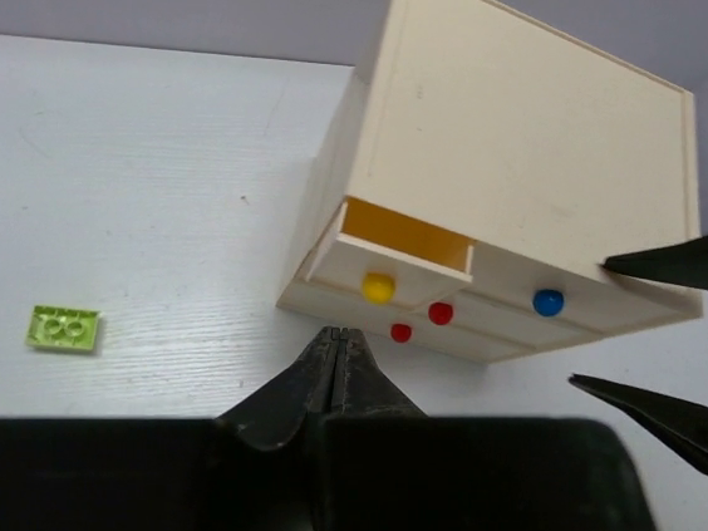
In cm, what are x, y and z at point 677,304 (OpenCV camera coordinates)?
(19.1, 2.3, 28.6)

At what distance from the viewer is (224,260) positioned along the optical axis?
1.512 ft

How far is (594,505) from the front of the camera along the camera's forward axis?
3.0 cm

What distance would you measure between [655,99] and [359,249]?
0.248 metres

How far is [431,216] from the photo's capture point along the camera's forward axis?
0.839 feet

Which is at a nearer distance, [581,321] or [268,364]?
[581,321]

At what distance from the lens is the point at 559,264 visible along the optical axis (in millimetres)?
271

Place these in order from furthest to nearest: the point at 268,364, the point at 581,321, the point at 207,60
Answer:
the point at 207,60 > the point at 268,364 > the point at 581,321

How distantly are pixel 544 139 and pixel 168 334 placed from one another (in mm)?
332

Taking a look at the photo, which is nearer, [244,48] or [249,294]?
[249,294]

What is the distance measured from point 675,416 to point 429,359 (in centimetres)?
28.8

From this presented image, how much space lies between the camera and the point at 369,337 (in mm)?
478

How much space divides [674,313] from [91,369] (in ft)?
1.396

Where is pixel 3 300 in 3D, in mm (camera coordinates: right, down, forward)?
(-284, 29, 397)

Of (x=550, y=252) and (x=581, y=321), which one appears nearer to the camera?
(x=550, y=252)

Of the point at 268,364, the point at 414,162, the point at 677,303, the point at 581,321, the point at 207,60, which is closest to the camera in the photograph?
the point at 414,162

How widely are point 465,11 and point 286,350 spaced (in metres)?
0.305

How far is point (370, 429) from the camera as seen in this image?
3.3 cm

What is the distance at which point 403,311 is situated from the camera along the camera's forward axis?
0.381 m

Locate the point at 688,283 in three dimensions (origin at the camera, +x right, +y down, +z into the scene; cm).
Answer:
(17.7, 0.9, 25.7)

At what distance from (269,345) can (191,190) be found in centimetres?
16.6

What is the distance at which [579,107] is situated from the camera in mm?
317

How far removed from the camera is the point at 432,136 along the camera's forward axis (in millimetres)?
274
